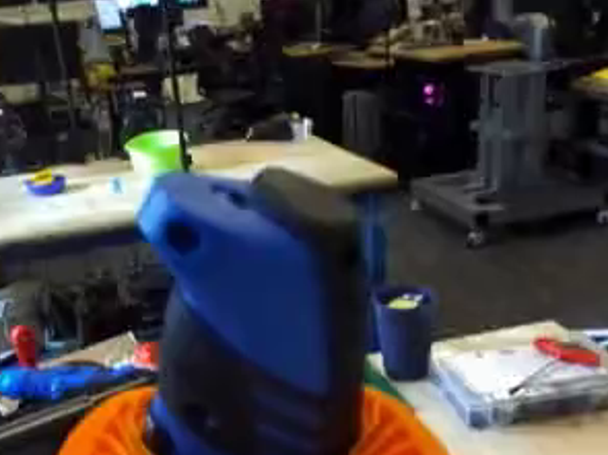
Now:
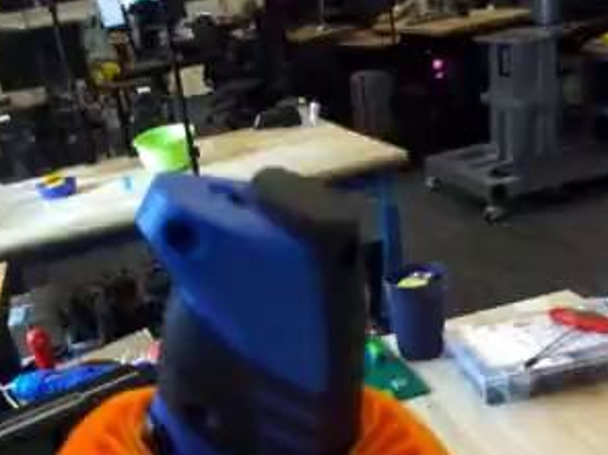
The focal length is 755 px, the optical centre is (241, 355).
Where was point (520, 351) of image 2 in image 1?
[505, 378]
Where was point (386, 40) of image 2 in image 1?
[380, 62]
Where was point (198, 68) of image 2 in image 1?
[192, 77]
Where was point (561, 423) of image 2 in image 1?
[542, 451]
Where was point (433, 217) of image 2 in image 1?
[417, 240]
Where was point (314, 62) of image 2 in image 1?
[307, 79]
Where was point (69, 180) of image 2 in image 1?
[58, 178]
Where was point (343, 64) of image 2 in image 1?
[336, 83]
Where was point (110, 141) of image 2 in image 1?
[100, 142]
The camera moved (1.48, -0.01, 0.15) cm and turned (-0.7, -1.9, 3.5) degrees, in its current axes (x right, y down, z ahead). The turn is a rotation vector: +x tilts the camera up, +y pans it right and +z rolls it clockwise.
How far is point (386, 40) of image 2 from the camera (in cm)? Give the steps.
Match in image 1: (380, 62)
Lens distortion: small
Corrected for the turn = (380, 62) rotated by (0.7, 1.9, -3.5) degrees = (388, 41)
Parallax in x = 388 − 386 = 2 px, too small to triangulate
Depth by eye ≈ 457.7 cm
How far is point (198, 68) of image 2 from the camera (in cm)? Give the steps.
Match in image 1: (192, 77)
Lens distortion: small
Corrected for the turn = (192, 77) rotated by (0.7, 1.9, -3.5) degrees = (200, 70)
Parallax in x = 200 − 198 = 2 px, too small to triangulate
Depth by eye ≈ 465.6 cm
